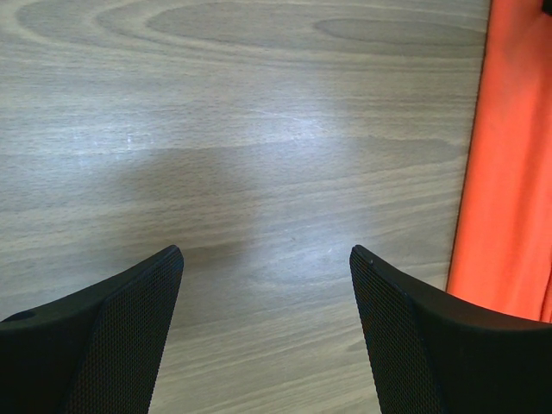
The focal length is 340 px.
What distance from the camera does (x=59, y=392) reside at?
0.067 metres

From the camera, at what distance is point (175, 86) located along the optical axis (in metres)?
0.183

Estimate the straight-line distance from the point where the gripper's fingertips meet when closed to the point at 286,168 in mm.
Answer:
74

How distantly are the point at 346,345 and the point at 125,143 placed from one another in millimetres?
195

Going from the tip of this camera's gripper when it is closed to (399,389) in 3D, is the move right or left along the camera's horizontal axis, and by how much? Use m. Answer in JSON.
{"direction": "right", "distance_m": 0.038}

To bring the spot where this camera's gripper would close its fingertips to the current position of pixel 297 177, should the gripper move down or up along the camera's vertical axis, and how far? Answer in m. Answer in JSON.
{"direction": "up", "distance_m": 0.038}

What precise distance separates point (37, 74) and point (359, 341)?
25.2 centimetres

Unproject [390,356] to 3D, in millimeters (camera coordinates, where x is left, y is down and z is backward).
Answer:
(-32, 42, -97)

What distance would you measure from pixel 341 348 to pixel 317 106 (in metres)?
0.166

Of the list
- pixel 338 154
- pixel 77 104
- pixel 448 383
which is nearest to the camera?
pixel 448 383

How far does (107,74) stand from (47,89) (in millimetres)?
29

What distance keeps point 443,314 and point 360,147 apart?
0.541 feet

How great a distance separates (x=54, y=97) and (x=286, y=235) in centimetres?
14.5

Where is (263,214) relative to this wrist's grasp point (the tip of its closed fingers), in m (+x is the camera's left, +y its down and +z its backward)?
(0.003, -0.015, -0.059)

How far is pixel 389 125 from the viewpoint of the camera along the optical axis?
229mm

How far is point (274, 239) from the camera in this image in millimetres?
212

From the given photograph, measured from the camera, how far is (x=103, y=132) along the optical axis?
17.4 cm

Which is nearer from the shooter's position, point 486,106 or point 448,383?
point 448,383

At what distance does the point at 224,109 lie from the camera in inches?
7.58

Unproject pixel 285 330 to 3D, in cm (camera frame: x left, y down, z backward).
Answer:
(-0.5, 7.9, -22.3)

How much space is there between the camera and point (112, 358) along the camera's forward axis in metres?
0.087

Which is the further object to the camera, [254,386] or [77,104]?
[254,386]

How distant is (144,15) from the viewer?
0.569 feet

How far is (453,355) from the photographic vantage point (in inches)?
2.43

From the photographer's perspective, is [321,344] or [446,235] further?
[446,235]

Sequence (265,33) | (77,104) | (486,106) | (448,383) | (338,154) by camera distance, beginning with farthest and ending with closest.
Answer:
(486,106)
(338,154)
(265,33)
(77,104)
(448,383)

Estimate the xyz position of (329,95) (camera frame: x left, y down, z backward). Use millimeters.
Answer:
(-32, -73, -212)
